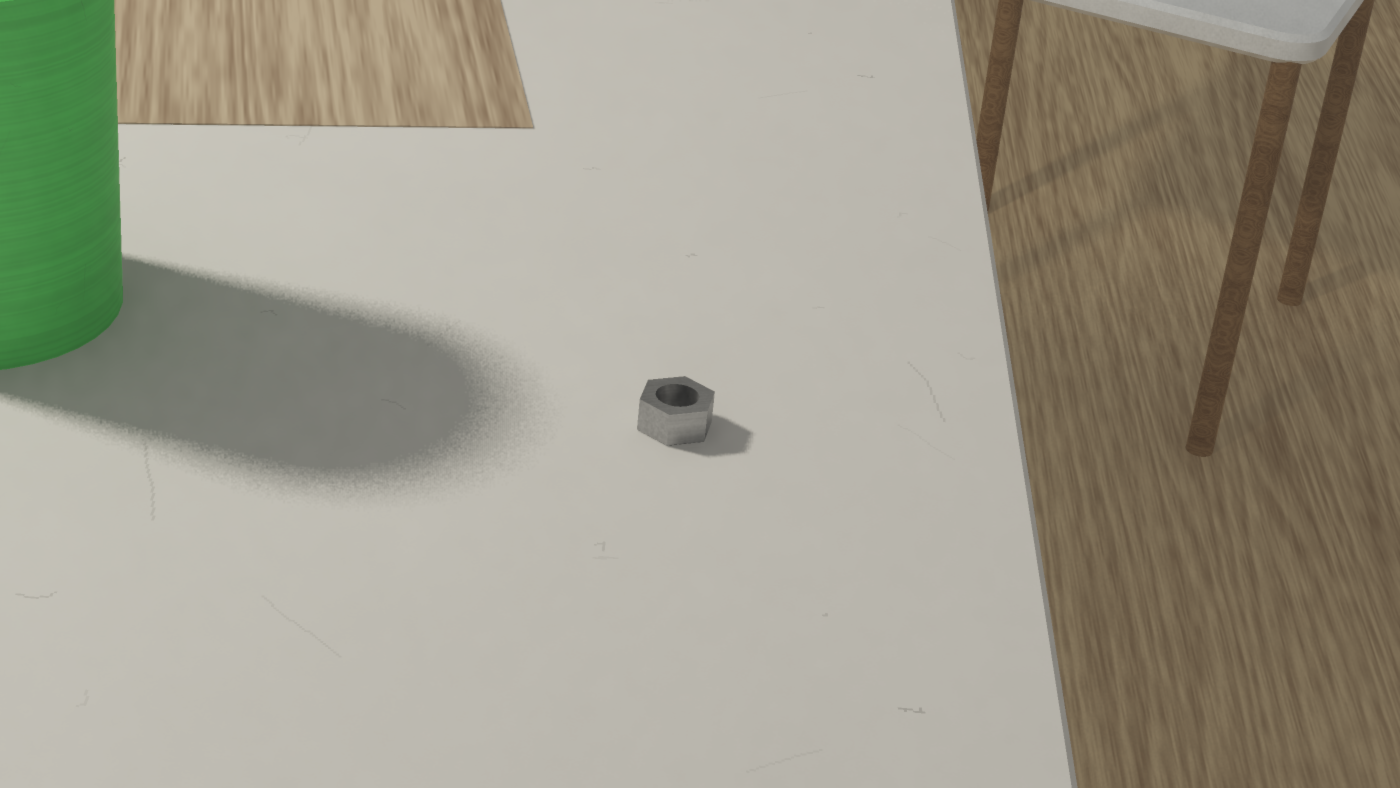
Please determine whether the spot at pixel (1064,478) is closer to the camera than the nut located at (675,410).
no

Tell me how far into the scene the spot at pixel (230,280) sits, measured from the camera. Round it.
Estimated at 76 cm.

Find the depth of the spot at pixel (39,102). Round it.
Maybe 67 cm.

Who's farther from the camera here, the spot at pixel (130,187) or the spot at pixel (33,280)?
The spot at pixel (130,187) is the farther one.

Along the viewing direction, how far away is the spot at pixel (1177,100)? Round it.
It's about 335 cm away.

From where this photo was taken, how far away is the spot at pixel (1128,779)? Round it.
211 cm from the camera.

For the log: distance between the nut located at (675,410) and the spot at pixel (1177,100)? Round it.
About 275 cm, straight-line.

